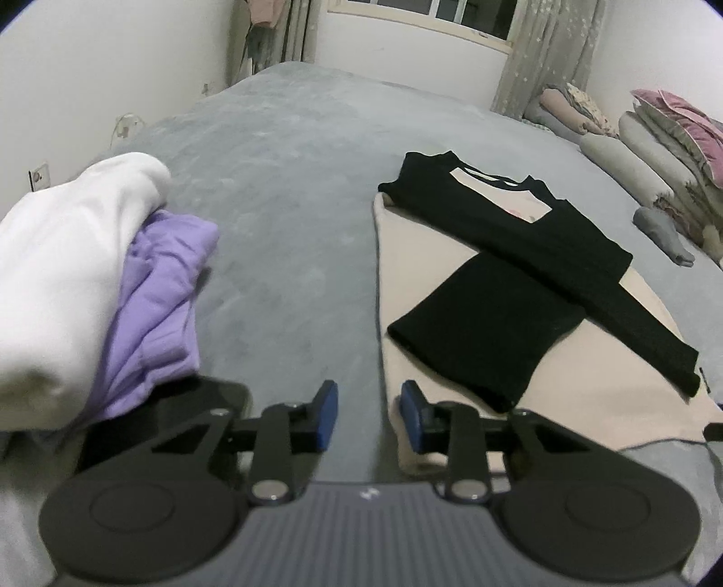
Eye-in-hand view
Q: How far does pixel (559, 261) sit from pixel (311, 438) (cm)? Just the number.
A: 32.1
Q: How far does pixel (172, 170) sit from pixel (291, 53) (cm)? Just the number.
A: 210.1
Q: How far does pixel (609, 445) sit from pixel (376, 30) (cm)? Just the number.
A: 251.5
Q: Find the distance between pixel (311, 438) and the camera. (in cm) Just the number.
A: 9.5
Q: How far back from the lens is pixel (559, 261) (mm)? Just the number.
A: 313
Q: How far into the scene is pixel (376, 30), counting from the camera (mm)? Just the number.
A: 1691
